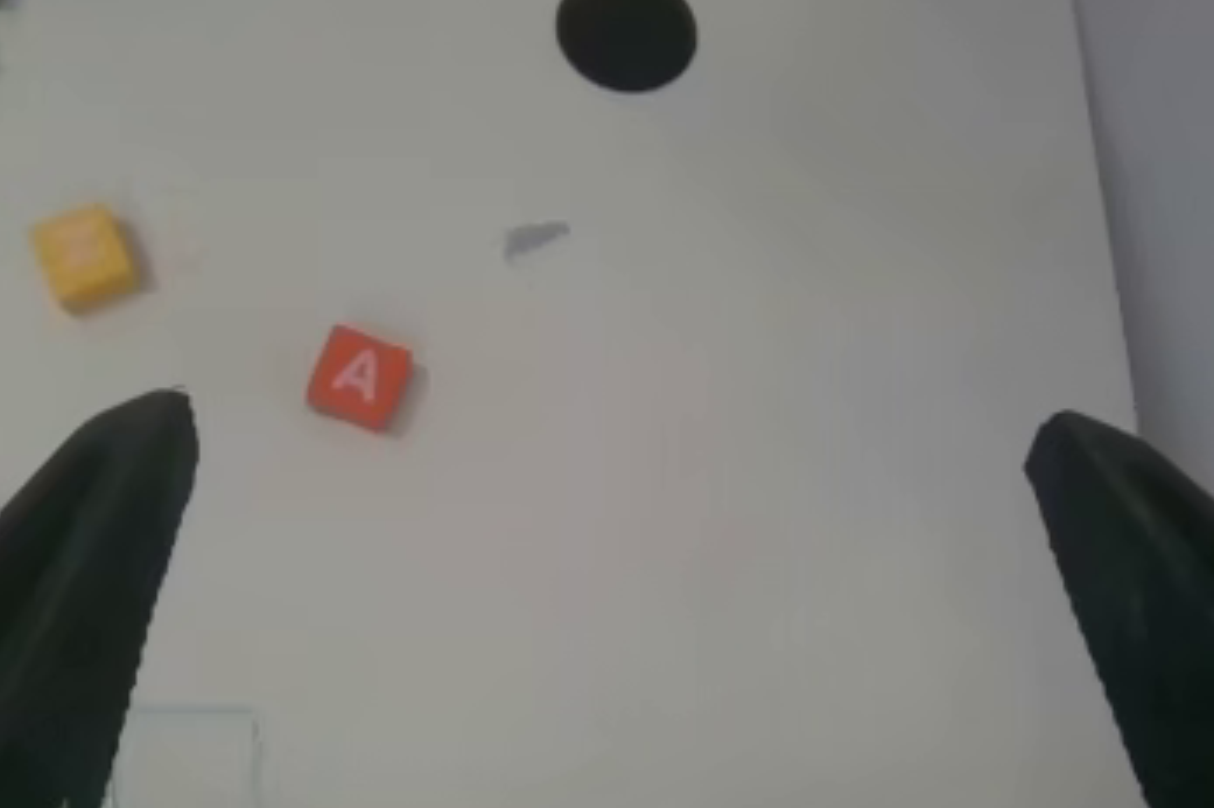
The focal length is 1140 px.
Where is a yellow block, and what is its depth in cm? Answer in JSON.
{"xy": [78, 243], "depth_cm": 40.7}
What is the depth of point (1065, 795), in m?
0.412
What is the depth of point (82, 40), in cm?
44.3
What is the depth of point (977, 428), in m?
0.444
